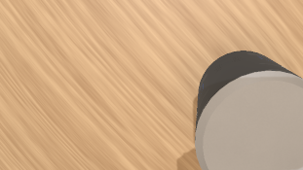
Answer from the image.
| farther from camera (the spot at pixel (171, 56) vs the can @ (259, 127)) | spot at pixel (171, 56) |
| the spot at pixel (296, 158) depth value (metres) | 0.14 |
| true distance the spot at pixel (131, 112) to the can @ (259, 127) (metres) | 0.14 |
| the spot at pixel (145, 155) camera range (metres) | 0.28 |
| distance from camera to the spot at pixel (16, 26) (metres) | 0.27 |
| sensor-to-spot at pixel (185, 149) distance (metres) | 0.27 |
